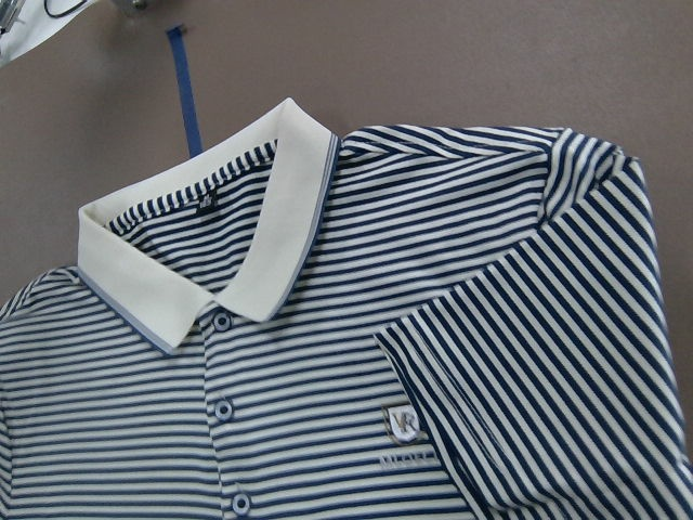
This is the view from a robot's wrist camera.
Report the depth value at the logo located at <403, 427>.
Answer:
~24.9 centimeters.
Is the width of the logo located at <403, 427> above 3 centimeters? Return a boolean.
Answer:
False
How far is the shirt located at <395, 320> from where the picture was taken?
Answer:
~25.9 centimeters.
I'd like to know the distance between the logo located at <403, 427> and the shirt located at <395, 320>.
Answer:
~5.3 centimeters.
